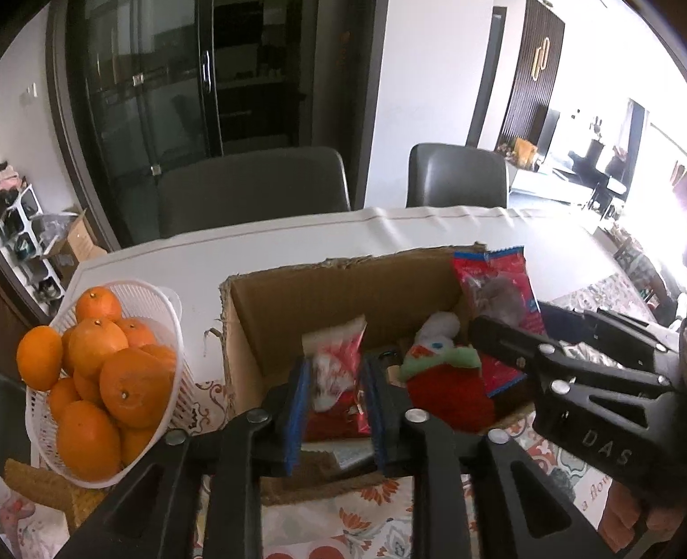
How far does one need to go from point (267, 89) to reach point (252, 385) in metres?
3.08

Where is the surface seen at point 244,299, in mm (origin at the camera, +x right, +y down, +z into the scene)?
(-75, 15, 198)

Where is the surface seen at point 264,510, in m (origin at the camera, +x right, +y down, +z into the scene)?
(-0.075, 0.219, 0.184)

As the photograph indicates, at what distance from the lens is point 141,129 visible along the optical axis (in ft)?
2.95

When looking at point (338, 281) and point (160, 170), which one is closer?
point (338, 281)

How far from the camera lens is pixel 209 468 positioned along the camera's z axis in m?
0.06

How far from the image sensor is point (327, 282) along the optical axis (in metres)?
0.21

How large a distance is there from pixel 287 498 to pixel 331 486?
0.02 meters

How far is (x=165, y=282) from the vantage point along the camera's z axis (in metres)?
0.37

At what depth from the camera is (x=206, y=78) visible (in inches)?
33.50

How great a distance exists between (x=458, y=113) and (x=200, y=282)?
149.4 centimetres

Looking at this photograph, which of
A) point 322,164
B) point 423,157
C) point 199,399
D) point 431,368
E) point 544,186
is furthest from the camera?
point 544,186

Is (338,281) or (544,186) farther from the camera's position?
(544,186)

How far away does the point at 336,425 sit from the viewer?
0.349 feet

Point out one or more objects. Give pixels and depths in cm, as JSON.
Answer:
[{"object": "open cardboard box", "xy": [339, 296], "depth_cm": 22.5}]

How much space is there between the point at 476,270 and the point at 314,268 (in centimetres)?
11.1

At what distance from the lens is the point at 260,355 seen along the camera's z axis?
0.850ft

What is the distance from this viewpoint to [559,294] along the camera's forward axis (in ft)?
1.40
